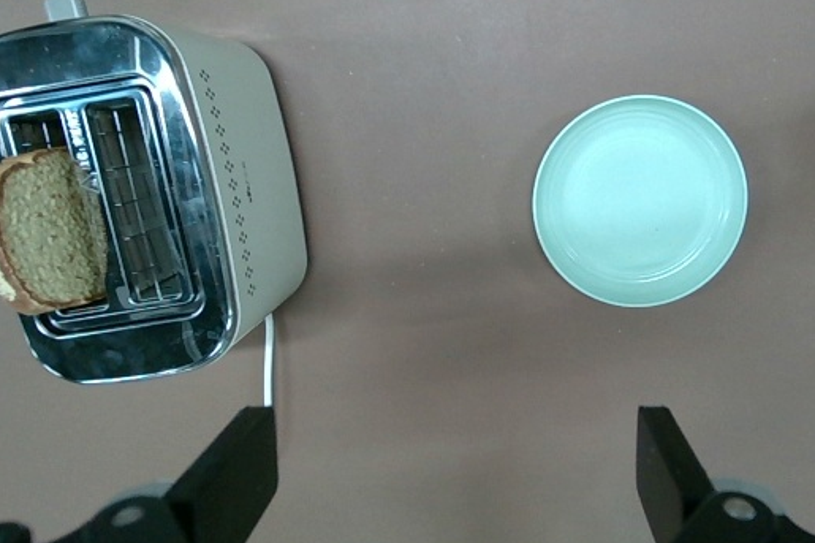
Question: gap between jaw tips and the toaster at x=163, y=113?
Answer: Something like 336 mm.

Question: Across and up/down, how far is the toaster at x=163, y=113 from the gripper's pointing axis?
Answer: Move 210 mm to the left and 90 mm up.

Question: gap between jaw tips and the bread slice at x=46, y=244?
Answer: Something like 364 mm.

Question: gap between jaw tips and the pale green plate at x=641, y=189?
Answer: Something like 448 mm.

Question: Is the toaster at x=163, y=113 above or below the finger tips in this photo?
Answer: The toaster at x=163, y=113 appears above the finger tips in the photo.

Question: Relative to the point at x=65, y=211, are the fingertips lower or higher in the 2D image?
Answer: The fingertips are lower in the 2D image.

